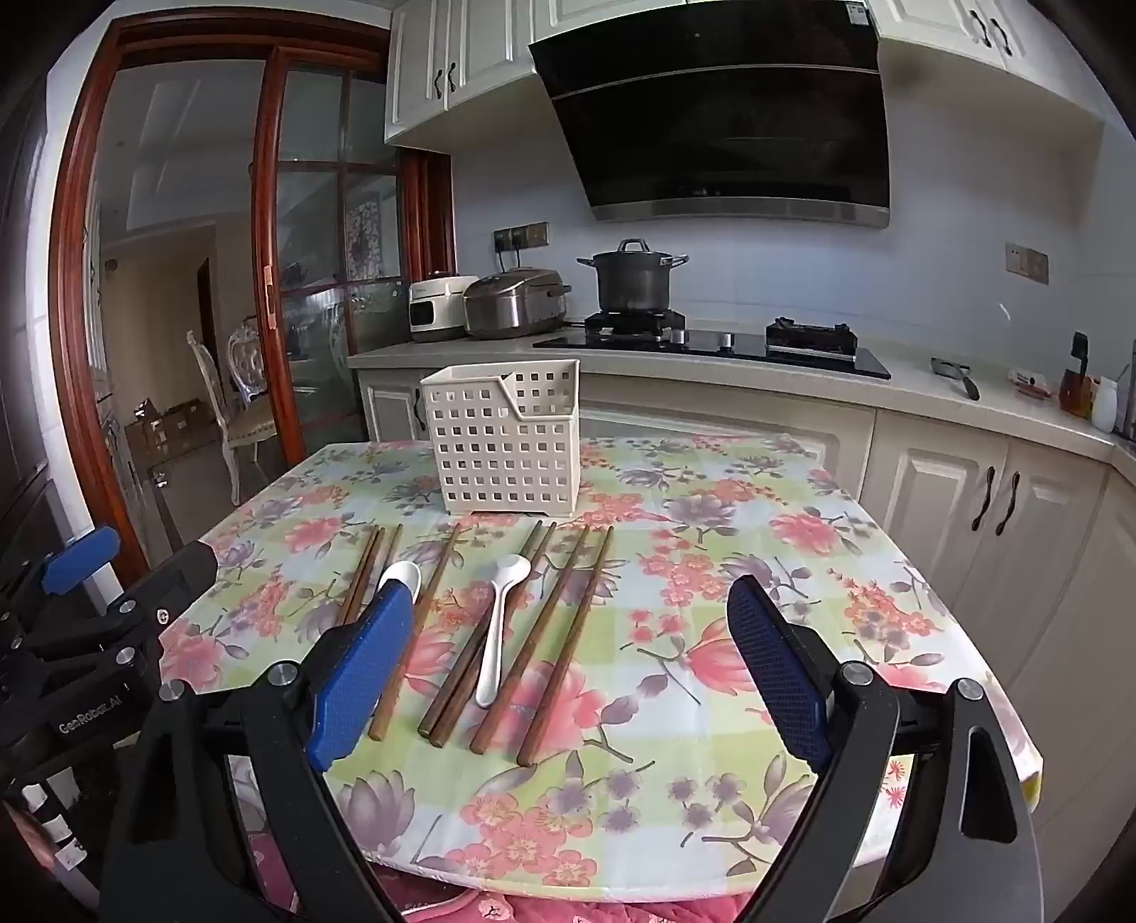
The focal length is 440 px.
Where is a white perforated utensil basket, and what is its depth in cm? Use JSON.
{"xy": [503, 421], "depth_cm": 41.5}
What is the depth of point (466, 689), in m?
0.244
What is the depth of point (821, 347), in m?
0.828
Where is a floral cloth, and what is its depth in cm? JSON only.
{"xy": [664, 787], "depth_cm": 18.0}
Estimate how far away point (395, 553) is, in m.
0.397
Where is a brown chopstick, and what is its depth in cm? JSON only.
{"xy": [483, 738], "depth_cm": 21.1}
